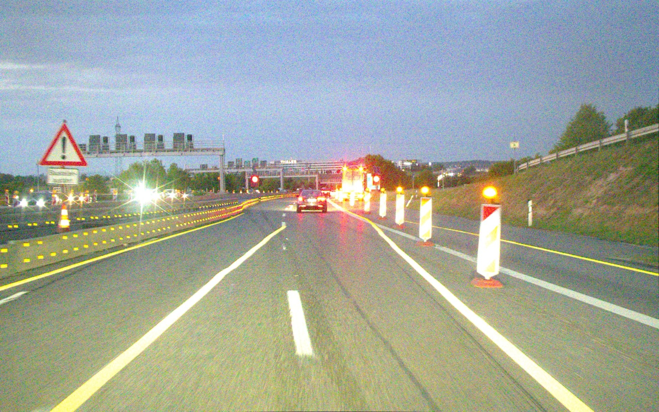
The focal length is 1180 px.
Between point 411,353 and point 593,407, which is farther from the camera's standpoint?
point 411,353

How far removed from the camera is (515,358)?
10.4 metres

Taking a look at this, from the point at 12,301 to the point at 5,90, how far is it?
13.1 m

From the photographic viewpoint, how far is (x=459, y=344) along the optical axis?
1128 centimetres

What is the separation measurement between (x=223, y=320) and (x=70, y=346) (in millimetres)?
2556

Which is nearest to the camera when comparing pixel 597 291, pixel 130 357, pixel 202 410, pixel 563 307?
pixel 202 410

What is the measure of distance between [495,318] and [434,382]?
14.3ft

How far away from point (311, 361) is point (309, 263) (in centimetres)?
1287

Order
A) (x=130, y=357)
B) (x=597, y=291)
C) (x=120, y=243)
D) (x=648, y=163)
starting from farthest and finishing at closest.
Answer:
(x=648, y=163), (x=120, y=243), (x=597, y=291), (x=130, y=357)

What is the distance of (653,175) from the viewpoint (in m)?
43.9

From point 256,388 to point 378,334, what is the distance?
3.30 metres

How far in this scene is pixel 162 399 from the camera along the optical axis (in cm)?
827

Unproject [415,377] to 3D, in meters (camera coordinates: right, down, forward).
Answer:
(0.70, 1.38, 9.34)

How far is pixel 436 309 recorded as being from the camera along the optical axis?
14.6 m

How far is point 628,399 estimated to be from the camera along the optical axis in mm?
8427

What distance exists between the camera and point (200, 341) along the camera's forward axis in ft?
37.1

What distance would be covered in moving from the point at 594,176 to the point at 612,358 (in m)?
43.4

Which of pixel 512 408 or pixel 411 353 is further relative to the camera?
pixel 411 353

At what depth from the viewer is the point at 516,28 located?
58.7ft

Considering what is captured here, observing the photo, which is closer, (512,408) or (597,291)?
(512,408)

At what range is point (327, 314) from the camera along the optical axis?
1384 cm

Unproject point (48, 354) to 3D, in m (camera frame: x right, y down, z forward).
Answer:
(-2.44, 1.33, 10.32)

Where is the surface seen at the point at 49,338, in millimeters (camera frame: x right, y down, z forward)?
(-2715, 1325, 11505)
